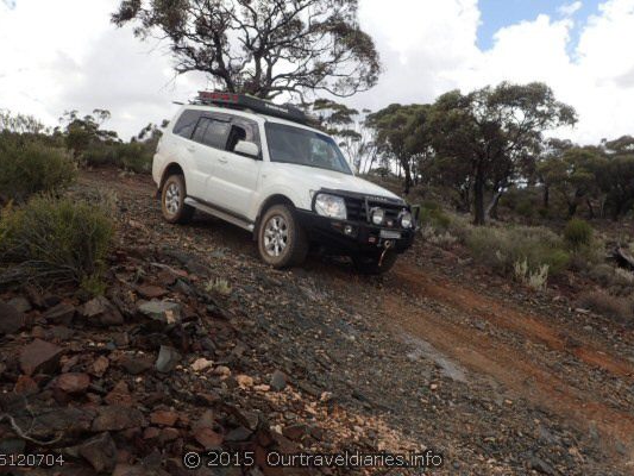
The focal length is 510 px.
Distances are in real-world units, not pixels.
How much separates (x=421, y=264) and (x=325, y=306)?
15.5 ft

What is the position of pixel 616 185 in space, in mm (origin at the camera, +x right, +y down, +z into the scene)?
(20972, -3703, 35742)

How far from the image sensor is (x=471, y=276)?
32.3 feet

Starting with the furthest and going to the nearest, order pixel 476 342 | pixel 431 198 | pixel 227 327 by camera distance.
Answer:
pixel 431 198, pixel 476 342, pixel 227 327

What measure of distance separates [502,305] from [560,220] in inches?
1157

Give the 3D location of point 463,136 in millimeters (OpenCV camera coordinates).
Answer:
(6449, -4482, 22507)

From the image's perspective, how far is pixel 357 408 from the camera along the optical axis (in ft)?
12.6

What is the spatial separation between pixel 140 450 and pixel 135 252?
311cm

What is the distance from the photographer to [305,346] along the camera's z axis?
4683 mm

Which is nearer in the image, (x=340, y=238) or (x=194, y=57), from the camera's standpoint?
(x=340, y=238)

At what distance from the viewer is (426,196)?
109ft

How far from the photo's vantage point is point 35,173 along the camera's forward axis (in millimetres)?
6648

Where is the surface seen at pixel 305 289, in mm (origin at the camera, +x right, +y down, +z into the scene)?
(-146, 637, 6289)

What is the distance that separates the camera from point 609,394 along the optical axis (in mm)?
5398

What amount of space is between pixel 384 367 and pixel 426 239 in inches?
316

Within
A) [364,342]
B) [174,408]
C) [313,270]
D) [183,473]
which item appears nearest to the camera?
[183,473]

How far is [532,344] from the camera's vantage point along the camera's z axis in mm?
6554

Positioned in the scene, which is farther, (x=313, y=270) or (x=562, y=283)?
(x=562, y=283)

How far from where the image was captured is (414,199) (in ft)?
97.2

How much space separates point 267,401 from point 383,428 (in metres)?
0.88

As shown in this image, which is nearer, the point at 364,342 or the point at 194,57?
the point at 364,342

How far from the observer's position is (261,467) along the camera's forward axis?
2.74m

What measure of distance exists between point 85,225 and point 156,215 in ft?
14.8
